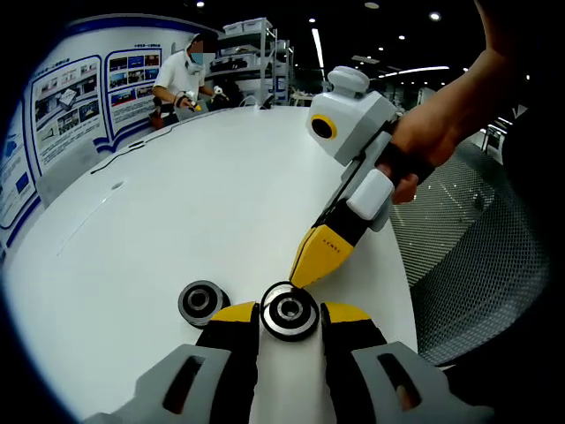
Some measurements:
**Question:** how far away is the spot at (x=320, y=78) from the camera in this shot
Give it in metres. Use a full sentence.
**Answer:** The spot at (x=320, y=78) sits 4.035 metres from the camera.

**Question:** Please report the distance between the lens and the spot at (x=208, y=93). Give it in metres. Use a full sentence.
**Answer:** The spot at (x=208, y=93) lies at roughly 1.380 metres from the camera.

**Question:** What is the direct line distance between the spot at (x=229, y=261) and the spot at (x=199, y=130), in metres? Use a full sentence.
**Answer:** The distance of the spot at (x=229, y=261) from the spot at (x=199, y=130) is about 0.781 metres.

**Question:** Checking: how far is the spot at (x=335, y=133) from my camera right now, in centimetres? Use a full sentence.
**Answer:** Measured from the camera, the spot at (x=335, y=133) is 15.3 centimetres away.

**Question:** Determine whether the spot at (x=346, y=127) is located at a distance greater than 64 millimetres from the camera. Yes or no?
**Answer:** Yes

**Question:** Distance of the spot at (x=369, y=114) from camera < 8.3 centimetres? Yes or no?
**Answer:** No

